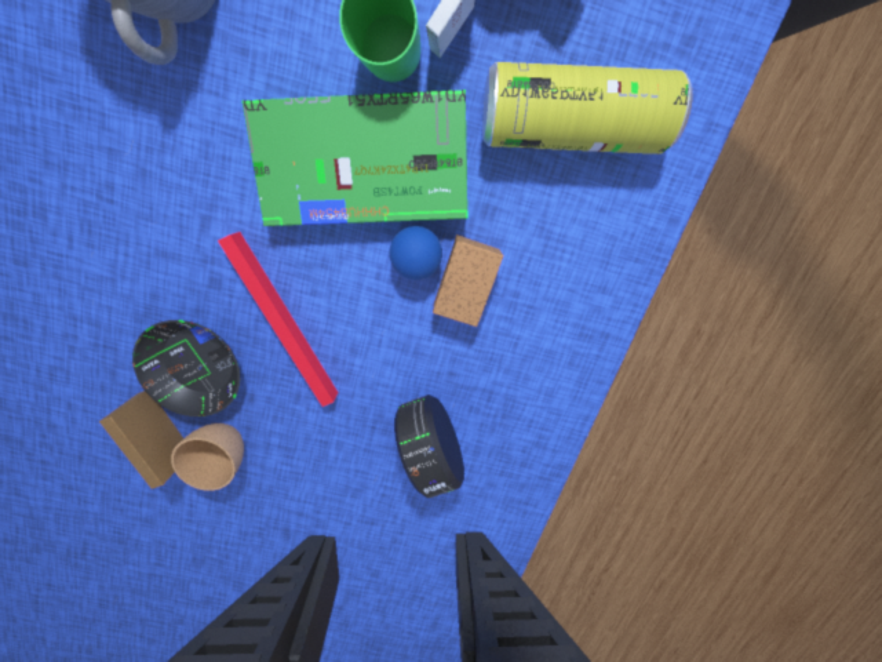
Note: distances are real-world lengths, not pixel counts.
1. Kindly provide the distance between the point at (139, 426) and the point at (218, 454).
About 3 in.
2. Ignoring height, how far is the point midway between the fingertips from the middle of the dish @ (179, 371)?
About 9 in.
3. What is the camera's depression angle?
About 70°.
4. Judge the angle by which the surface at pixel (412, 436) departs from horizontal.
About 47°.
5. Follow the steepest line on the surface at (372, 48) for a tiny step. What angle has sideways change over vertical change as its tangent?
About 89°.
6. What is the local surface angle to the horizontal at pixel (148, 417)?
About 90°.
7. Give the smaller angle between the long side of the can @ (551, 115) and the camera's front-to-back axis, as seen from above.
About 90°.
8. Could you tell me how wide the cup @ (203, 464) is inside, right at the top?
About 2 in.
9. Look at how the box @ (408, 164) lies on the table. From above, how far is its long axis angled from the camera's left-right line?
About 2°.
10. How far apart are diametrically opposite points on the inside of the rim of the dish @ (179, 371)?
About 4 in.
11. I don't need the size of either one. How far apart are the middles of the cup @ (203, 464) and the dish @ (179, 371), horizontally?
About 3 in.
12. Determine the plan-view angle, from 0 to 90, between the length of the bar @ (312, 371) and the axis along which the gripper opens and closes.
About 66°.
